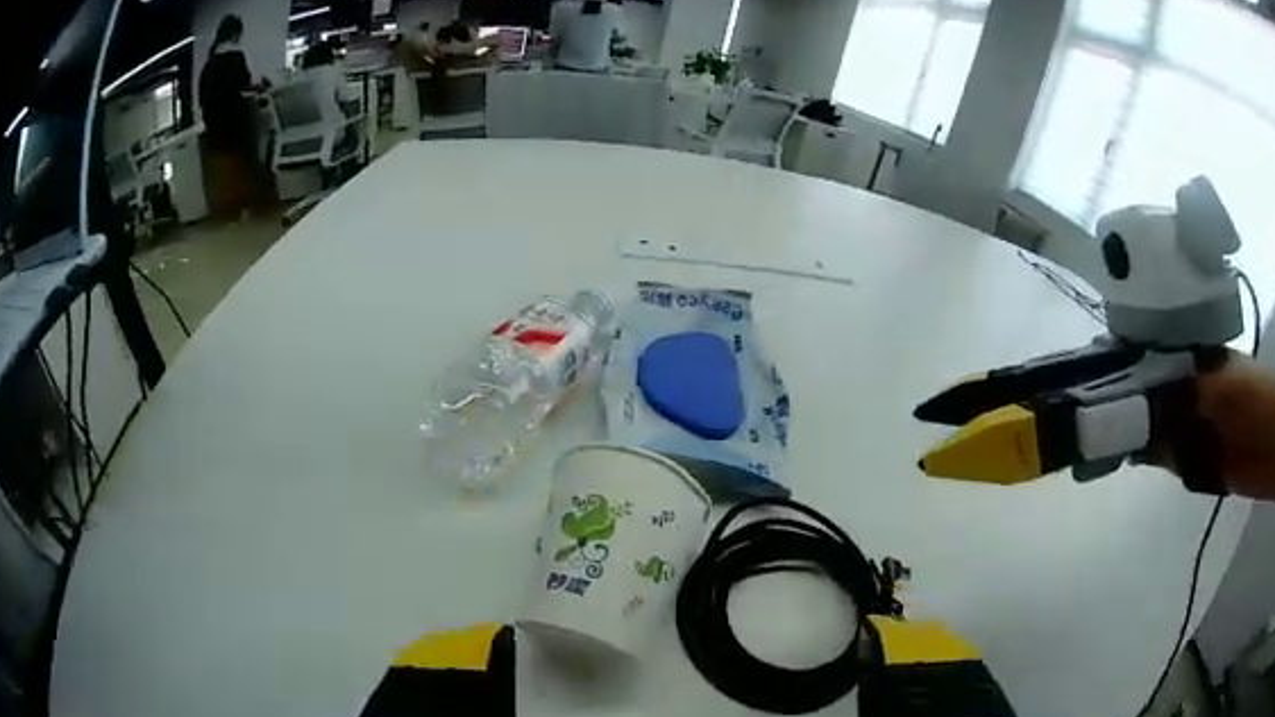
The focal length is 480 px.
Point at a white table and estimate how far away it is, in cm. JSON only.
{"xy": [368, 298], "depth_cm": 35.1}
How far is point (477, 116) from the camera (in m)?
1.880
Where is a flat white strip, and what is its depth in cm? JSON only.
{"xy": [731, 264], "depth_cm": 52.0}
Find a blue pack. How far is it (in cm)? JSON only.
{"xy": [699, 382], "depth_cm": 33.3}
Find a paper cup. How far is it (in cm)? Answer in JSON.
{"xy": [606, 559], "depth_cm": 17.0}
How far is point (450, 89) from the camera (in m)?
1.717
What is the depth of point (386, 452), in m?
0.244
